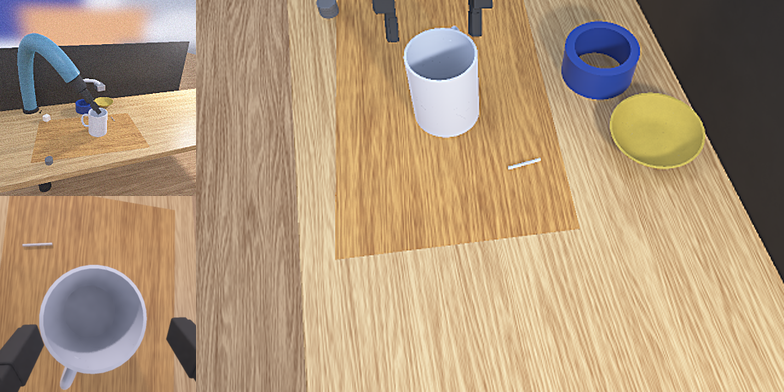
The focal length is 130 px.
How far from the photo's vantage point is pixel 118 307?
190 mm

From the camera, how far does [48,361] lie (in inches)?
7.87

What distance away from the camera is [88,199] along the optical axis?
0.746 feet

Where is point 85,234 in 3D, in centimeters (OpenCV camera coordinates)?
(-2.0, -10.2, 22.2)

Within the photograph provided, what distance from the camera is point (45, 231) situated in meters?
0.215

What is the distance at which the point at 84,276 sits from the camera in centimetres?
13.6

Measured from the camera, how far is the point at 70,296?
207 millimetres

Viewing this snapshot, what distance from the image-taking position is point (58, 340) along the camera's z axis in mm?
127

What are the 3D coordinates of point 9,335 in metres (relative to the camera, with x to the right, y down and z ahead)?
(-0.131, 0.062, 0.197)

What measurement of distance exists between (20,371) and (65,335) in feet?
0.290

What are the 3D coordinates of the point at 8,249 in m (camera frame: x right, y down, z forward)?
(-0.138, -0.069, 0.207)

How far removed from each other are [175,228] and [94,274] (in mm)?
215

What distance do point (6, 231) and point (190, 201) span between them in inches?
13.37

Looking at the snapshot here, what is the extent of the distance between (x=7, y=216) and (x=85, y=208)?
0.125 metres

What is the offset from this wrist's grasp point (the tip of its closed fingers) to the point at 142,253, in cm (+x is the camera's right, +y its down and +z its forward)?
(7.6, -9.9, 14.3)

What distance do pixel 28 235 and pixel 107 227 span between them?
5.13 inches

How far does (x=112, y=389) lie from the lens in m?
0.206

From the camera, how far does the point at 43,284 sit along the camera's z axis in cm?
20.8

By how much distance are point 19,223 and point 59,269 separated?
9.6 cm
